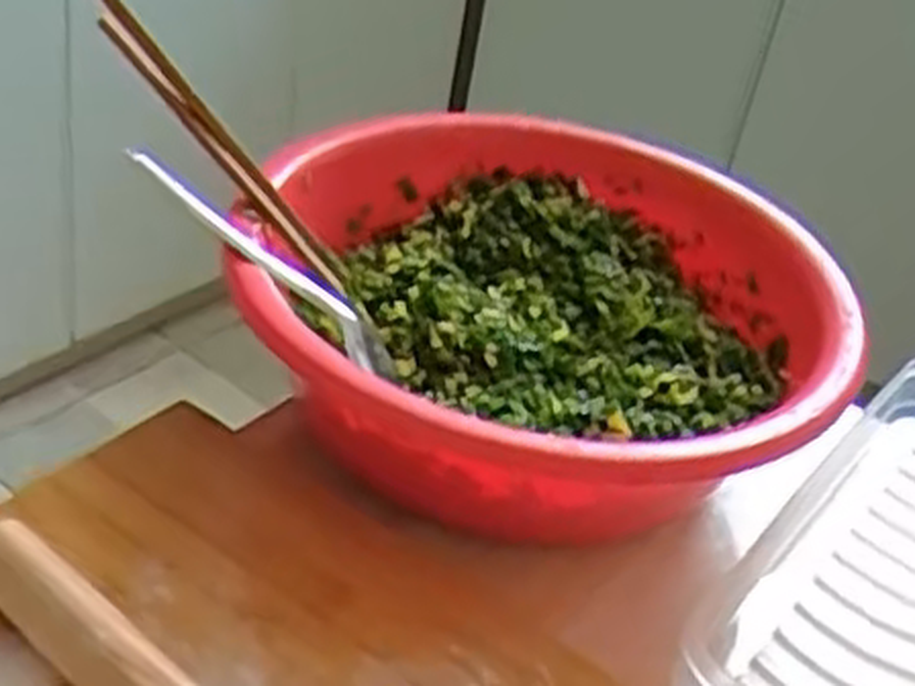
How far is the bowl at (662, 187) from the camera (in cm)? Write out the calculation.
Opposite edges: (221, 251), (844, 409)
Real size: about 29.0 cm
Size in pixels = sqrt((844 - 221)^2 + (409 - 251)^2) = 643 px
Focal length: about 1210 px
Distance from the camera = focal length * real size / size in pixels = 1210 * 29.0 / 643 = 54.6 cm
